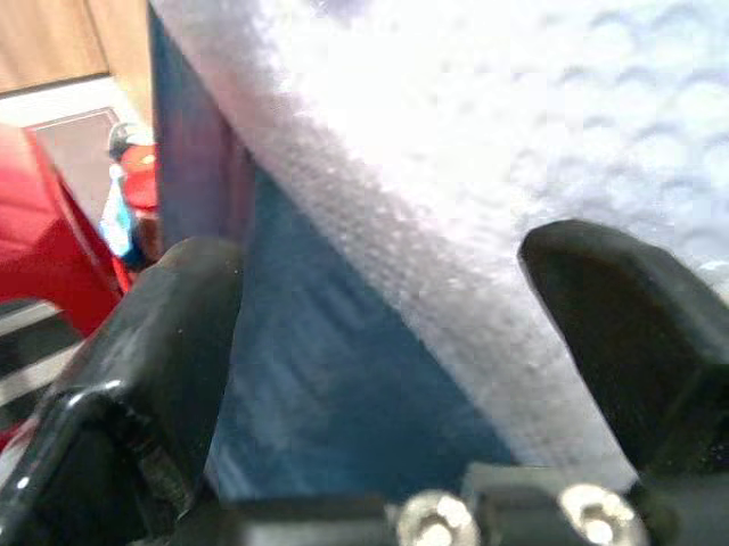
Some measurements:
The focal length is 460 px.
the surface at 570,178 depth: 10.3 centimetres.
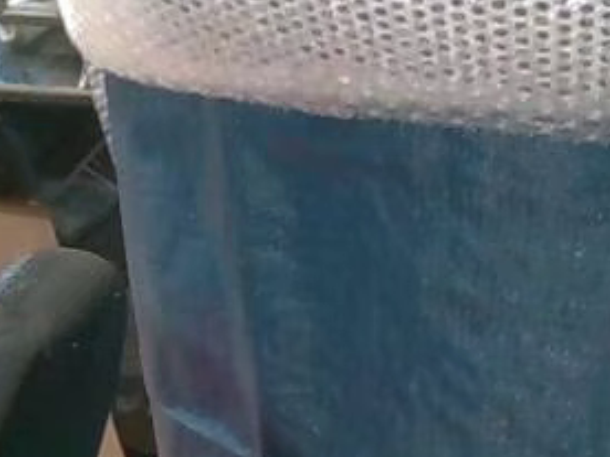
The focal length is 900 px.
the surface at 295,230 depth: 38.3 centimetres.
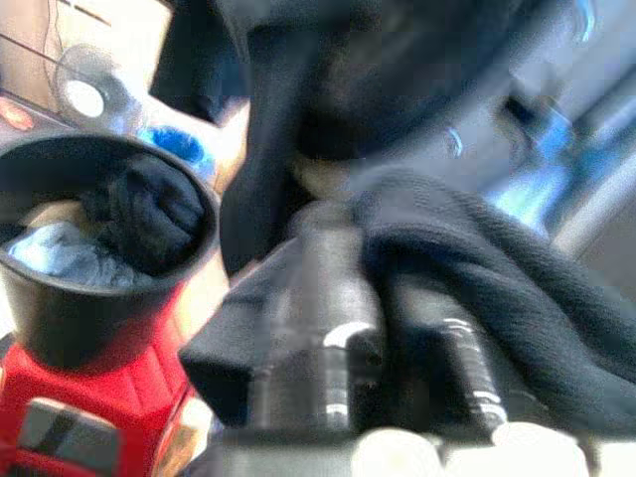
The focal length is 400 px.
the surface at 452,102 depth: 22.0 centimetres.
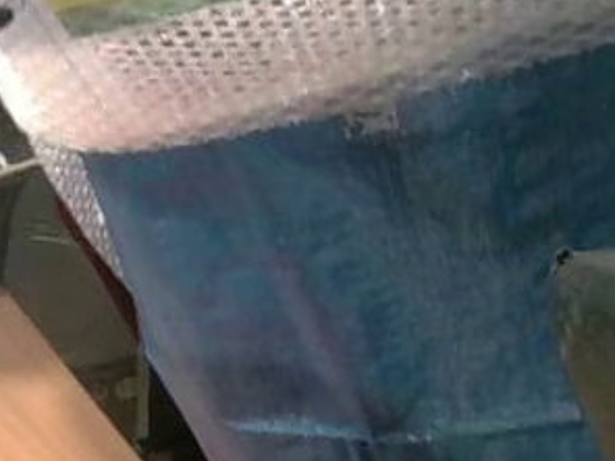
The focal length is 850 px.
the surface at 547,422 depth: 43.5 centimetres.
